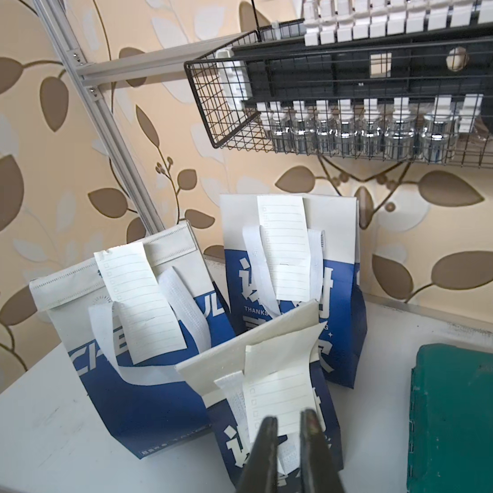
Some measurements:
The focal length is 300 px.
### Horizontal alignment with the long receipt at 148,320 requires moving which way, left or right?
left

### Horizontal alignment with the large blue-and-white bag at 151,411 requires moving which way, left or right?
left

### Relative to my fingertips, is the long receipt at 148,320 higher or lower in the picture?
higher

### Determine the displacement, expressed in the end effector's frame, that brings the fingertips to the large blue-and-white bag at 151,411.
left by 0.178 meters, down by 0.260 meters, forward by 0.213 meters

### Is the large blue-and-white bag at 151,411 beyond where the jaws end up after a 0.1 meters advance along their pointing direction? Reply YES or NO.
YES

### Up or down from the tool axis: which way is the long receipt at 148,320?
down

